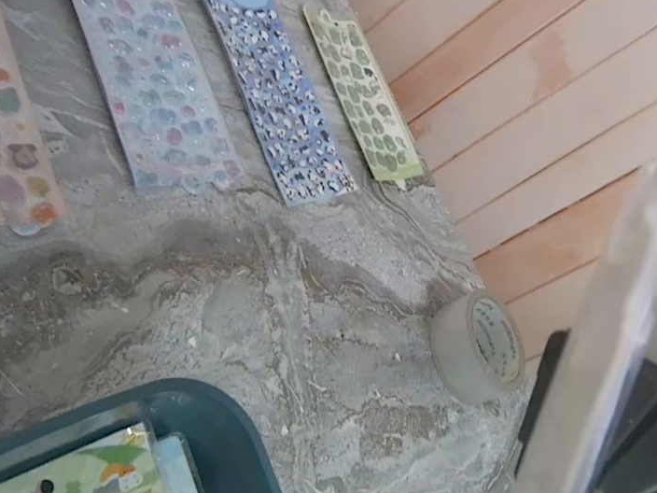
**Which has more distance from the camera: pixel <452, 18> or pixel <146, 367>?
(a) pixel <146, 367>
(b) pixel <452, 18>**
b

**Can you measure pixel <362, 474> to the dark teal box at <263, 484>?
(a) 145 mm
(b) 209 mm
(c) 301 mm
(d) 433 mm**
a

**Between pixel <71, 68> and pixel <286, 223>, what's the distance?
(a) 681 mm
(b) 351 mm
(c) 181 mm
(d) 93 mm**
c

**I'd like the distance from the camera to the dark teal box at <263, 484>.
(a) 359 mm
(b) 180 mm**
a

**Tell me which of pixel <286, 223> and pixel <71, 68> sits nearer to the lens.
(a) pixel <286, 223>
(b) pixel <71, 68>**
b

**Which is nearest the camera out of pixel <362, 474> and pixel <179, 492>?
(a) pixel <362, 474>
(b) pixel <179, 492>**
b

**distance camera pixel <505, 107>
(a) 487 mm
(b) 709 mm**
b

